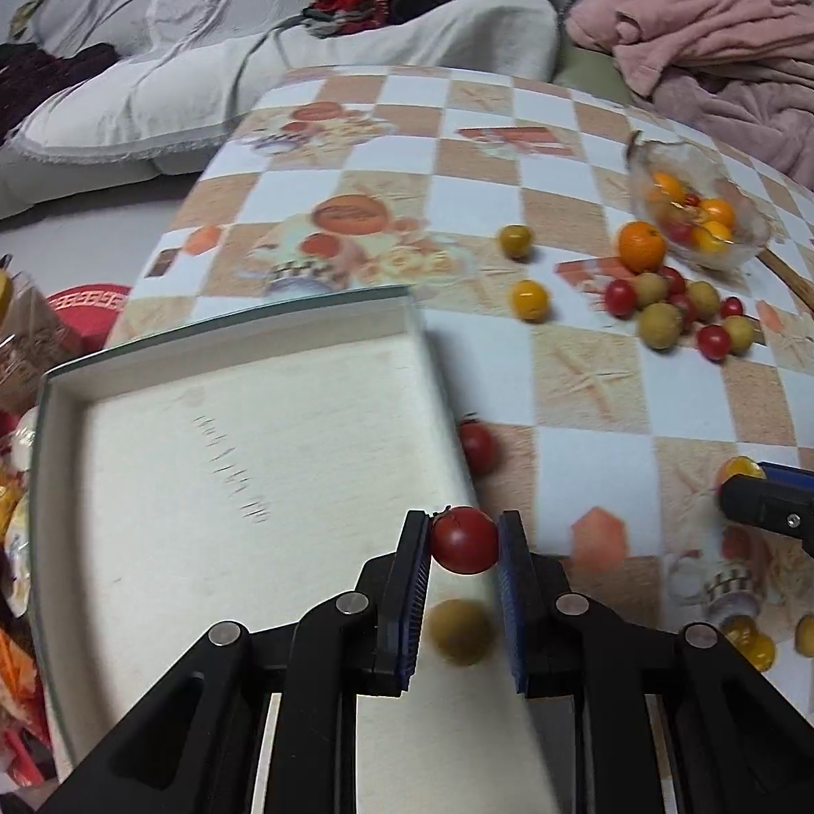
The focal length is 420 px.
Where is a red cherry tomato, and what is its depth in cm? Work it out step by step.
Pixel: (461, 535)
Endpoints: (464, 506), (464, 573)
Apparent span = 573 - 506 = 67 px
Physical span: about 1.9 cm
Depth = focal length * physical span / apparent span = 420 * 1.9 / 67 = 11.9 cm
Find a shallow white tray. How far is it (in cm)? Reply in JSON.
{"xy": [227, 468], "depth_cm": 17.0}
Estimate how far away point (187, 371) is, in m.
0.182
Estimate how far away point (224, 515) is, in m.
0.161
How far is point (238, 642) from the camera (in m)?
0.062
